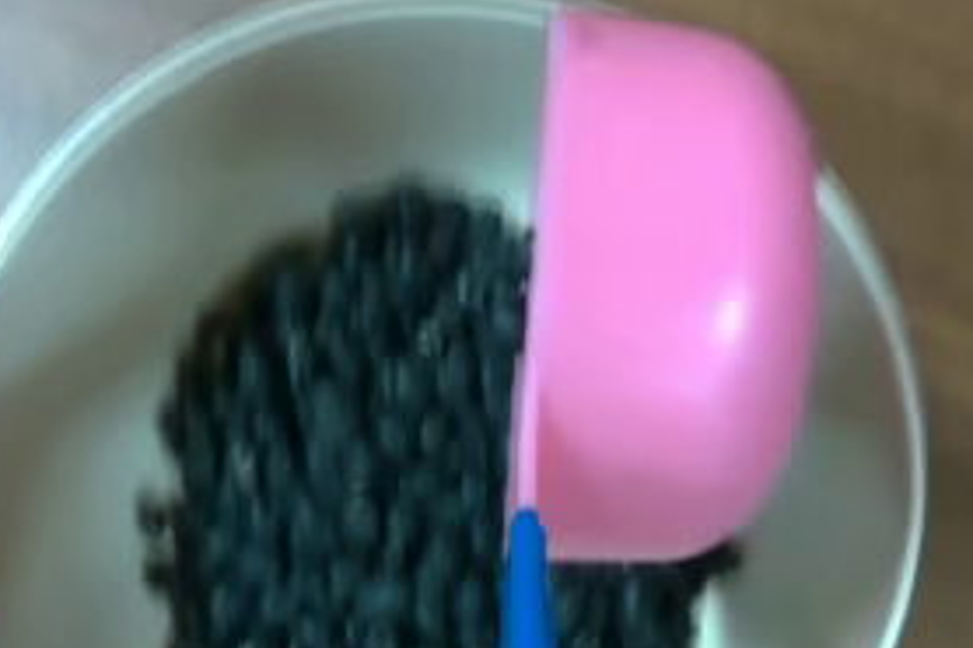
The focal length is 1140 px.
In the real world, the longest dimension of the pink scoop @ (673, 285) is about 6 cm.
